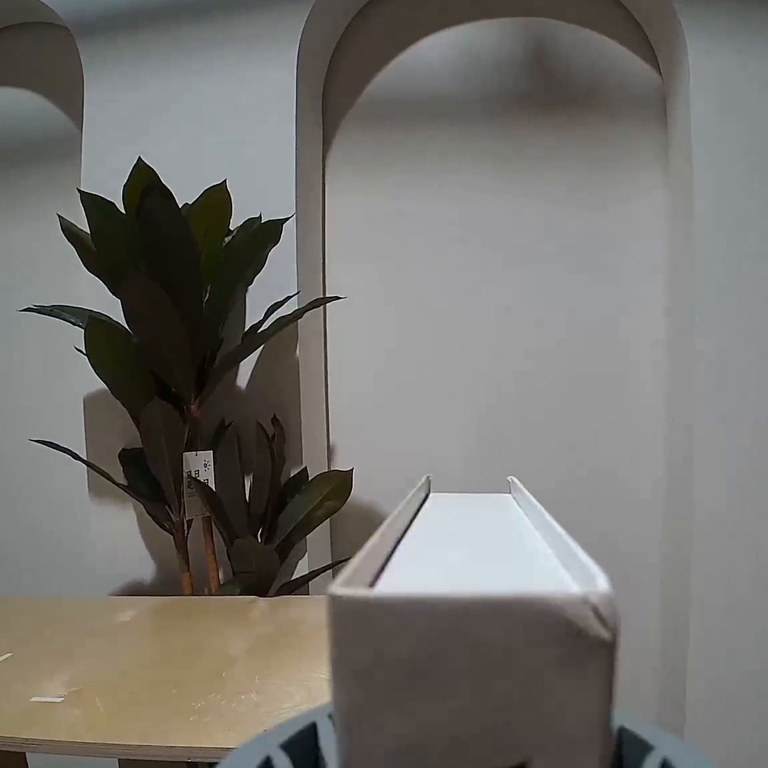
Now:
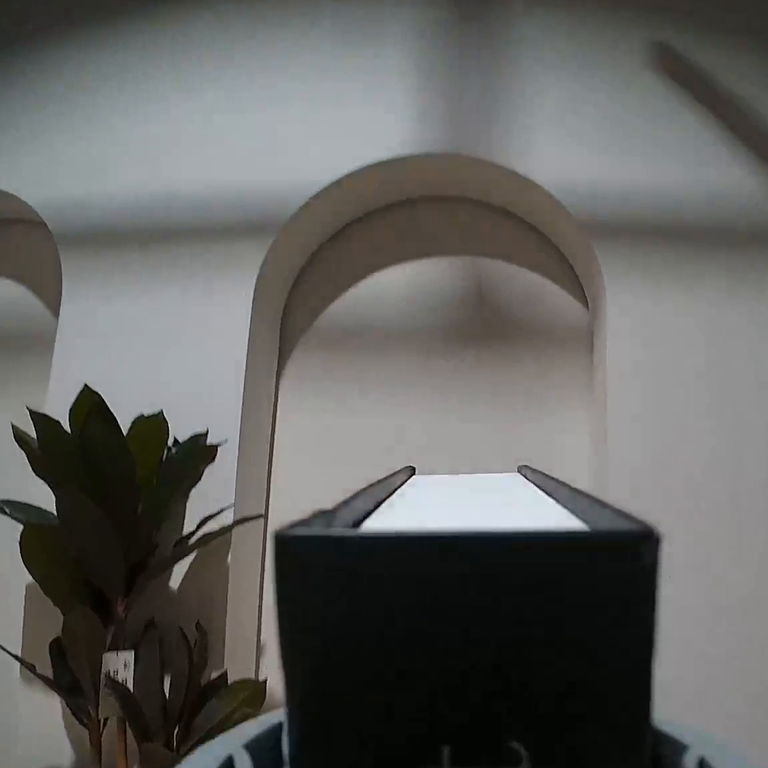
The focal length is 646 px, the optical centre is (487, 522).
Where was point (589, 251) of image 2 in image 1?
[665, 8]
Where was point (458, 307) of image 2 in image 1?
[516, 75]
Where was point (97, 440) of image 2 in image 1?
[157, 219]
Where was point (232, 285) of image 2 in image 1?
[270, 60]
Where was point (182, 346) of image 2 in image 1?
[223, 127]
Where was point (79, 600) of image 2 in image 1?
[155, 396]
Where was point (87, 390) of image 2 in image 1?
[140, 166]
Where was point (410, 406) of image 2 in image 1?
[470, 184]
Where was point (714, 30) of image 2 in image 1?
out of view
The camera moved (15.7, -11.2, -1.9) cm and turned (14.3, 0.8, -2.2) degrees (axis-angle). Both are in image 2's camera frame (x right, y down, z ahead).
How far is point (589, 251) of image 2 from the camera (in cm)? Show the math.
Same point in image 1: (665, 8)
Lens distortion: too large to triangulate
Depth by eye ≈ 149.9 cm
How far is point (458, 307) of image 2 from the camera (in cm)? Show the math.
Same point in image 1: (516, 75)
Lens distortion: too large to triangulate
Depth by eye ≈ 164.5 cm
